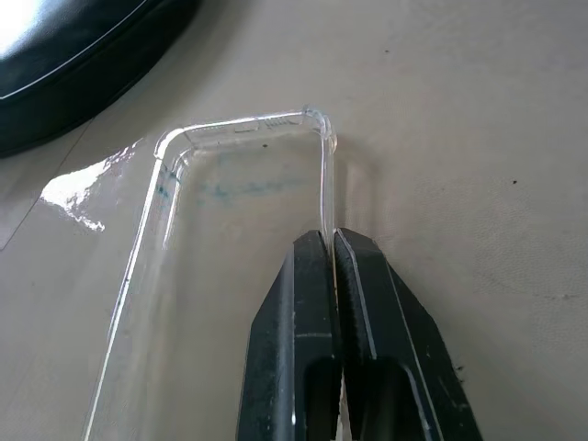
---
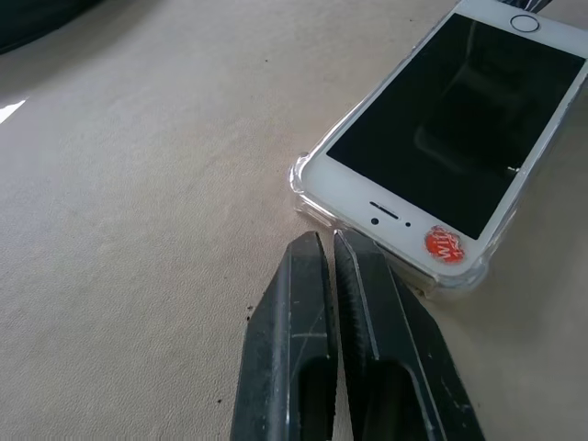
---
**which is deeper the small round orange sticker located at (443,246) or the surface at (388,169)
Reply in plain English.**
The surface at (388,169), it's more distant.

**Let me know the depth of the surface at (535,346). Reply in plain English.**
9.3 cm.

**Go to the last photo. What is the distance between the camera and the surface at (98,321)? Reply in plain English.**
About 10.0 cm.

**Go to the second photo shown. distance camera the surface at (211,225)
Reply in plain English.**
Estimated at 11.4 cm.

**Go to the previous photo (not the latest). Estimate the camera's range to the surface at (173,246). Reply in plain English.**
Its depth is about 12.5 cm.

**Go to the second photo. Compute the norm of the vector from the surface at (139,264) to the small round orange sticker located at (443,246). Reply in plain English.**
It comes to 8.7 cm.

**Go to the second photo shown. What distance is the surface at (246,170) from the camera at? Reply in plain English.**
It's about 12.8 cm away.

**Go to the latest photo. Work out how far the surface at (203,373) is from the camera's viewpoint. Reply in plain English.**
Somewhere near 8.9 cm.

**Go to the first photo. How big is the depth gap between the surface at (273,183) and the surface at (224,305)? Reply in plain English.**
2.8 cm farther.

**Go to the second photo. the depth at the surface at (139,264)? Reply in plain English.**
10.8 cm.

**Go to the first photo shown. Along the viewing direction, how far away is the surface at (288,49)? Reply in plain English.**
I'd say 13.5 cm.

